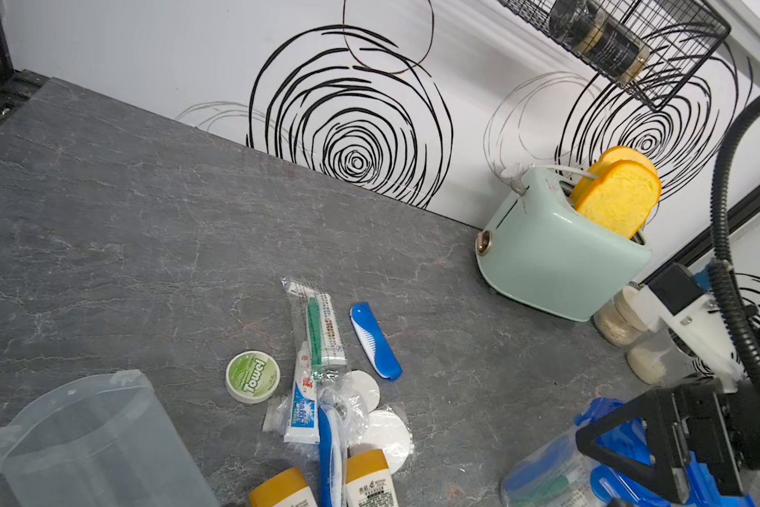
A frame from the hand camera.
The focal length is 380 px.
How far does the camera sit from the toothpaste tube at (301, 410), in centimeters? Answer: 33.6 cm
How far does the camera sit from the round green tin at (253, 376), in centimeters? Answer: 34.9 cm
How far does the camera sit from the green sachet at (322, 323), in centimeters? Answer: 39.5 cm
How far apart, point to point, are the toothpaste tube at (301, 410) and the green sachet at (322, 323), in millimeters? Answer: 90 mm
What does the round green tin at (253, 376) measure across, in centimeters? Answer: 4.7 cm
